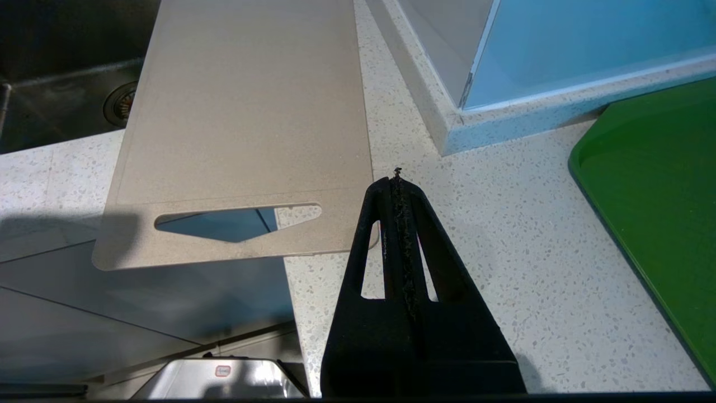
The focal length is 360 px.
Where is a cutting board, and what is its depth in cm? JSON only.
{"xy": [247, 132], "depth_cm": 38.5}
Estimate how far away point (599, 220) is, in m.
0.329
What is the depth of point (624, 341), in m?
0.282
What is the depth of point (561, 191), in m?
0.343
